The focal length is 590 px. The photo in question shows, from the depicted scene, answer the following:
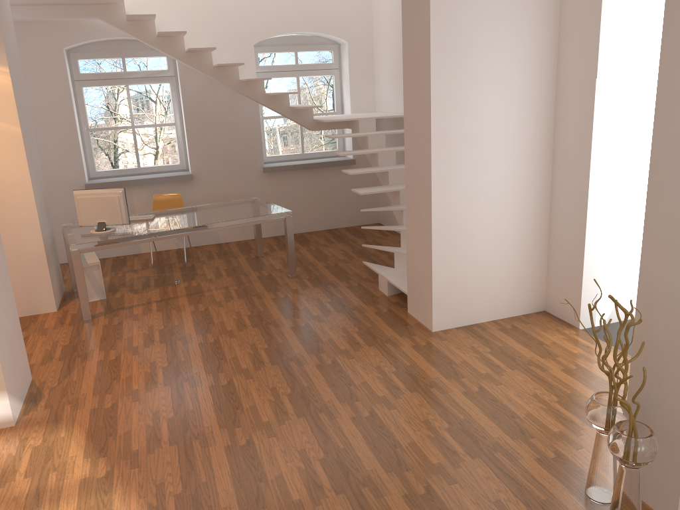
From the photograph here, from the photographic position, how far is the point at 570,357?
14.4 ft

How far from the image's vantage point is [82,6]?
641 cm

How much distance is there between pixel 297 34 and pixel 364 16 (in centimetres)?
94

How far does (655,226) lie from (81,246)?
475cm

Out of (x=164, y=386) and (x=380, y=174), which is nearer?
(x=164, y=386)

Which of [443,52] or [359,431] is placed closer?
[359,431]

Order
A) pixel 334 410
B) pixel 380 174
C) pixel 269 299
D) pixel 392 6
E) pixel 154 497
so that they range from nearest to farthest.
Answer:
1. pixel 154 497
2. pixel 334 410
3. pixel 269 299
4. pixel 380 174
5. pixel 392 6

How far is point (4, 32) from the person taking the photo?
17.5 ft

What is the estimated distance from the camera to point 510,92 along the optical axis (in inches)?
183

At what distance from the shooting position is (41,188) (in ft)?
19.8

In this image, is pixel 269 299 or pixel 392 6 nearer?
pixel 269 299

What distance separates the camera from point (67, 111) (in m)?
7.21

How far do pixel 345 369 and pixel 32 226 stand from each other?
3.43 metres

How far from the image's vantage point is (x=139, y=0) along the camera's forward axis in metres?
7.15

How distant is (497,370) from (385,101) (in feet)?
15.9

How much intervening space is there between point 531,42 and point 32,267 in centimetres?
497

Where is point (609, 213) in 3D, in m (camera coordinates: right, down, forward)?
(2.14, -0.33, 4.68)

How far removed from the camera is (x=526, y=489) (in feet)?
9.93

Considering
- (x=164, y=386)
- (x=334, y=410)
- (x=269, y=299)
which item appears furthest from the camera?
(x=269, y=299)

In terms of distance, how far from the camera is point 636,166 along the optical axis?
4.65 meters

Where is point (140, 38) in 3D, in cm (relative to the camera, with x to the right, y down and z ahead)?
(-226, -245, 666)

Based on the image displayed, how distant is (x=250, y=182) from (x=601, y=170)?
15.9 feet

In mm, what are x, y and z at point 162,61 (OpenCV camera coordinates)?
(-2813, -3065, 9325)
